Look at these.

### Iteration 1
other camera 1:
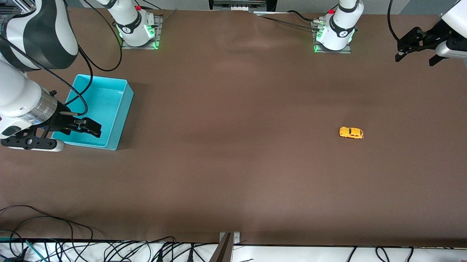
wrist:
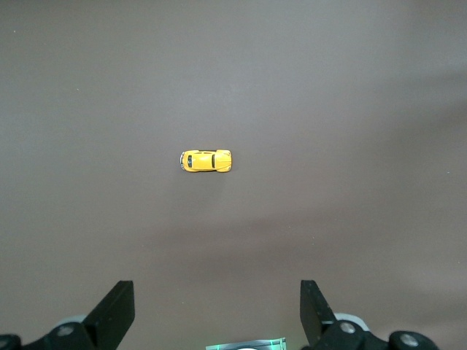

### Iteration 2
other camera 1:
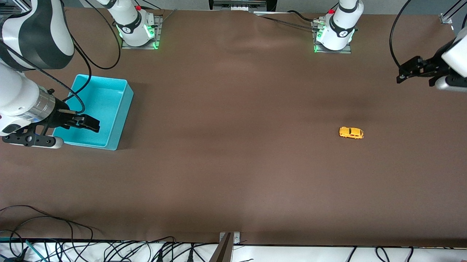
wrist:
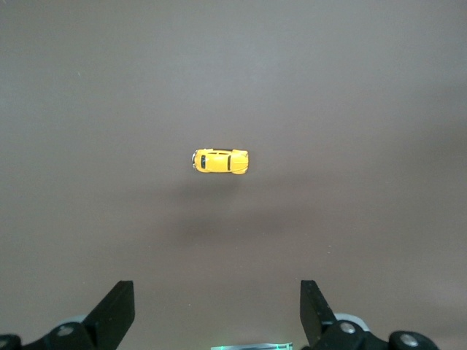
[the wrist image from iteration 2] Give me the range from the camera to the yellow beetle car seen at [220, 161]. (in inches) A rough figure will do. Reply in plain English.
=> The distance from the camera to the yellow beetle car seen at [220, 161] comes out to 21 inches.
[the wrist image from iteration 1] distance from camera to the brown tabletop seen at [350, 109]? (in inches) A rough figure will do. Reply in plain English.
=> The distance from the camera to the brown tabletop seen at [350, 109] comes out to 24 inches.
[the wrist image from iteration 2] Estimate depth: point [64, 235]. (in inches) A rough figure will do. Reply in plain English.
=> The camera is separated from point [64, 235] by 24 inches.
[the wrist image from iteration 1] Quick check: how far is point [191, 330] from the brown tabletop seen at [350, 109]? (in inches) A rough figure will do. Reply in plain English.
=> The actual distance between point [191, 330] and the brown tabletop seen at [350, 109] is close to 25 inches.
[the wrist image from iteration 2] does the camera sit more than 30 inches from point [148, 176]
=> no
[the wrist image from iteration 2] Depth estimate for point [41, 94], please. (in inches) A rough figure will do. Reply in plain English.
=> Seen from the camera, point [41, 94] lies at a depth of 21 inches.
